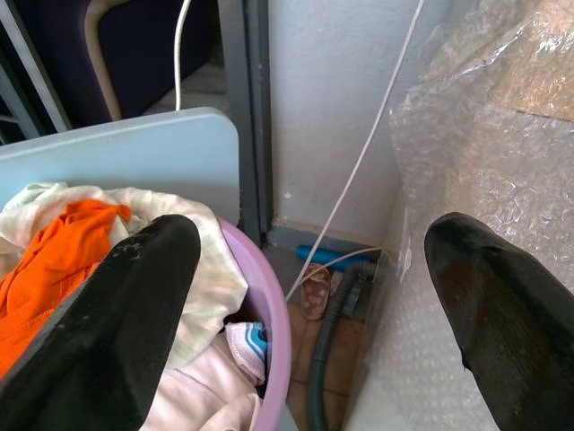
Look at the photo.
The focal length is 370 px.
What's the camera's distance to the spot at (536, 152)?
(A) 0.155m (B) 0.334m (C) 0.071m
A
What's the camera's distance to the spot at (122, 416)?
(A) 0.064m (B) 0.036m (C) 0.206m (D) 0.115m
A
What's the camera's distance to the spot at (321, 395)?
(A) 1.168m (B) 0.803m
B
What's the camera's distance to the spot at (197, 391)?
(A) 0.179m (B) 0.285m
B
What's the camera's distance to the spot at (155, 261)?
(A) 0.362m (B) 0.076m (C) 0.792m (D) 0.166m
B
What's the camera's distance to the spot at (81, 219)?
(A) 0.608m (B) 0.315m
B
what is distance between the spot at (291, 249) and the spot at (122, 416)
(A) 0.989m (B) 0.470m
A
